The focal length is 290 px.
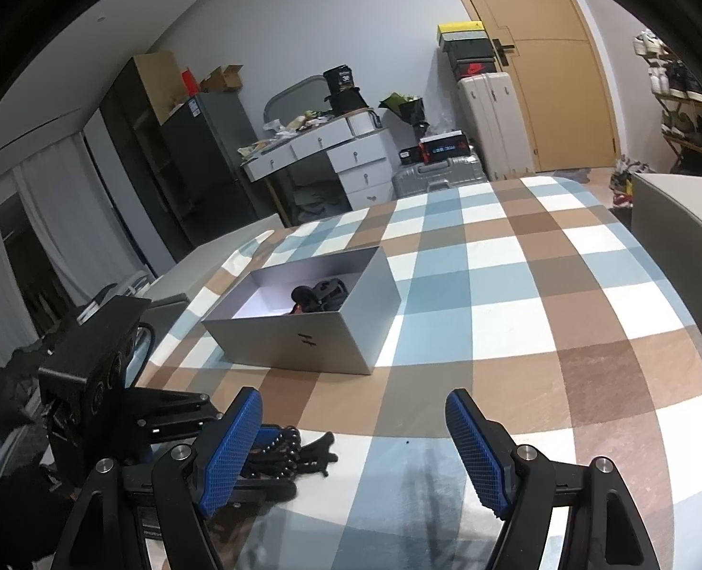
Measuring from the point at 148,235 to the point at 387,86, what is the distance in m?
2.640

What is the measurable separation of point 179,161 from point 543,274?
2456 millimetres

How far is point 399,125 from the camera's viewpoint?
70.26 inches

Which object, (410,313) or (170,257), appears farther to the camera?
(170,257)

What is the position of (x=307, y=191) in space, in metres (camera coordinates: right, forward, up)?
(-0.319, 2.075, 0.694)

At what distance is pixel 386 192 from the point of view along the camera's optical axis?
67.60 inches

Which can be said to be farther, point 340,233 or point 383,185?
point 383,185

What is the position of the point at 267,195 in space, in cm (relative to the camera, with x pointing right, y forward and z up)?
(-63.2, 211.0, 68.6)

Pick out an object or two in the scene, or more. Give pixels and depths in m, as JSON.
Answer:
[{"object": "white desk", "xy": [329, 150], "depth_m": 1.647}, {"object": "grey box", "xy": [300, 335], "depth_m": 0.222}]

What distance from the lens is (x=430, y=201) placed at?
1.698 feet

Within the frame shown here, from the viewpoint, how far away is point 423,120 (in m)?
1.652

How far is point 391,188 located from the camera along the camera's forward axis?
1695 mm

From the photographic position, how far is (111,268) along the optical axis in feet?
8.216

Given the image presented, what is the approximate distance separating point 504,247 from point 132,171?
123.89 inches

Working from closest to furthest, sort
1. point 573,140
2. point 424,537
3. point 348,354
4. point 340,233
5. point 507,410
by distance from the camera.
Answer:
point 424,537
point 507,410
point 348,354
point 340,233
point 573,140

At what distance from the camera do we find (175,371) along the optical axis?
35.0cm

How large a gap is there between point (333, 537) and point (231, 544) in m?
0.076

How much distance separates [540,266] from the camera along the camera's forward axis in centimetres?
24.6
